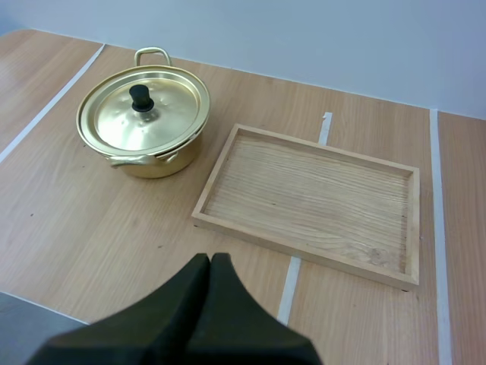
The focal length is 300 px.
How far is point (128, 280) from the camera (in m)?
0.338
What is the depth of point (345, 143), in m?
0.445
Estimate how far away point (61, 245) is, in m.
0.360
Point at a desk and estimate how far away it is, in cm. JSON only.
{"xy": [92, 228], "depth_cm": 37.2}
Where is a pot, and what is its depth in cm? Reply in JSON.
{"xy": [164, 125], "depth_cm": 36.4}
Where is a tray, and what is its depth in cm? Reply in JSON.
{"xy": [311, 194], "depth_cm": 38.8}
